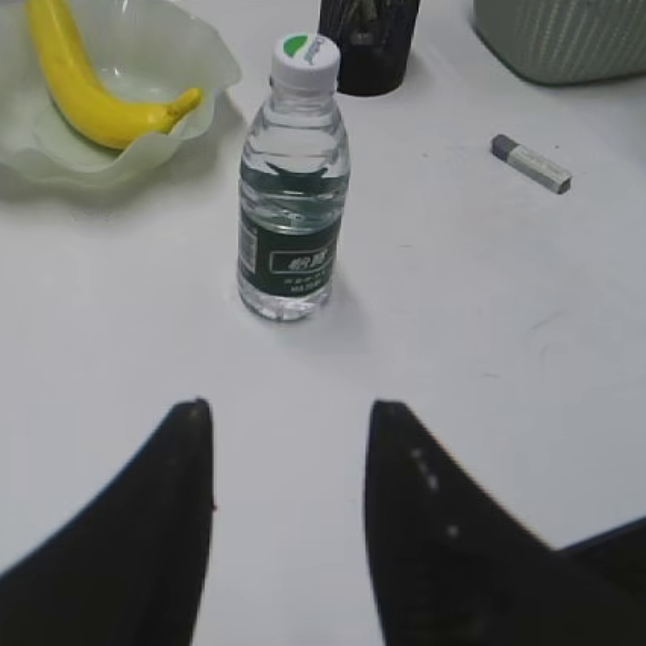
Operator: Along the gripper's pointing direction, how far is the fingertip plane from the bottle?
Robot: 26.0 centimetres
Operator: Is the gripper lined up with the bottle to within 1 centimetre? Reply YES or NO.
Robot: NO
